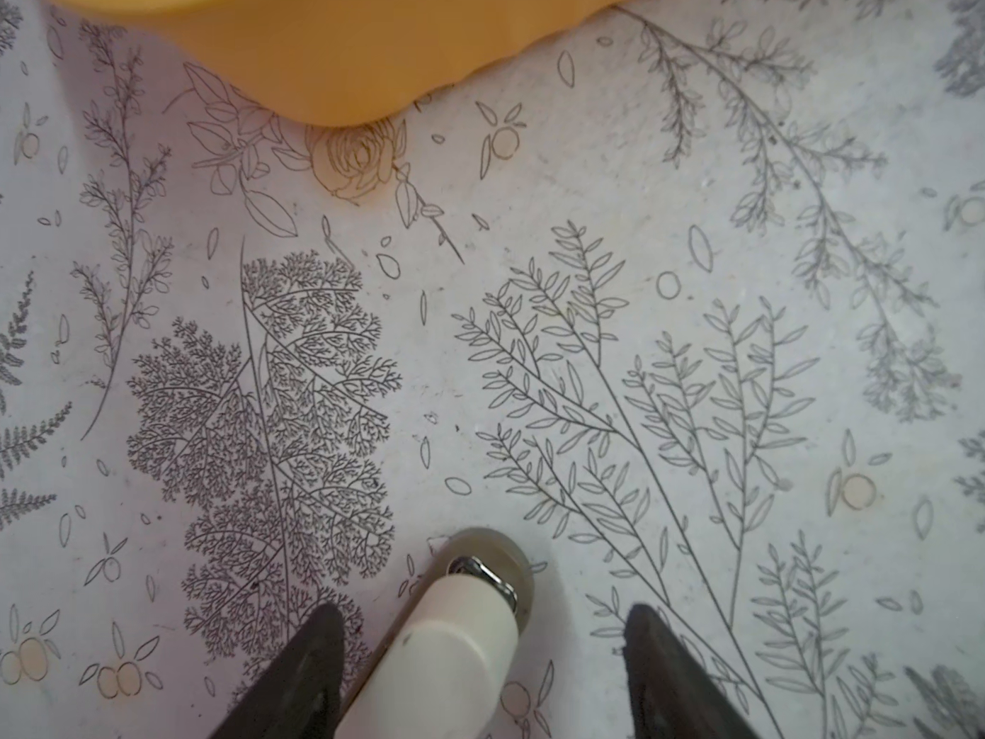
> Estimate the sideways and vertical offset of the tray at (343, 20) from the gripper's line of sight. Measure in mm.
left by 24mm, then up by 100mm
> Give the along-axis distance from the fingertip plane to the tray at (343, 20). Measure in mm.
roughly 39mm
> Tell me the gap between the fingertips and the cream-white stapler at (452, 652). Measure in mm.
roughly 9mm
